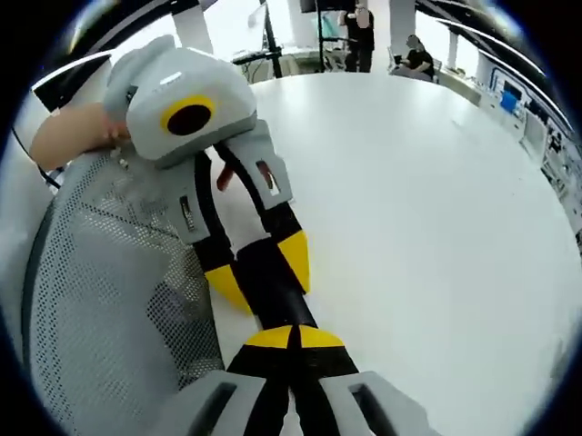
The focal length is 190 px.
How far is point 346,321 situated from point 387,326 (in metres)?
0.036

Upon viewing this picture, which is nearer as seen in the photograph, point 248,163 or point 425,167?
point 248,163

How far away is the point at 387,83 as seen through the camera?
0.454m

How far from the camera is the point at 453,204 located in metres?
0.174

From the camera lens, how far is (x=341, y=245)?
0.170 meters

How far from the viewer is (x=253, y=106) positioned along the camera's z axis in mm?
85

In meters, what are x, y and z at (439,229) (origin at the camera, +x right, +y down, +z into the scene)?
(0.159, -0.003, 0.162)

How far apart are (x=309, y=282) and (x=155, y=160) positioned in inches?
5.49

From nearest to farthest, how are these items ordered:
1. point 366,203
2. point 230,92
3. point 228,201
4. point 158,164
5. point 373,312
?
point 230,92
point 158,164
point 373,312
point 366,203
point 228,201

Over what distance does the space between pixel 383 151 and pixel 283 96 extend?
314 mm

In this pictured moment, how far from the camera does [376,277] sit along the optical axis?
0.490 feet

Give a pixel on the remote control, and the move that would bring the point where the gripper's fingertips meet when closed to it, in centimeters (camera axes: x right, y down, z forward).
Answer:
[268,282], offset (-2.9, -1.6, 1.9)

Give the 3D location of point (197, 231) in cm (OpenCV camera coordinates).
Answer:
(-6.5, -0.1, 12.3)

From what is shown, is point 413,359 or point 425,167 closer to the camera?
point 413,359

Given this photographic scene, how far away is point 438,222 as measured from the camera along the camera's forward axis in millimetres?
166

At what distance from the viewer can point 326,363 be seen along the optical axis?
62mm

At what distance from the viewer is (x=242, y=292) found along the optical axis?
140 millimetres

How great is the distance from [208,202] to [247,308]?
88mm
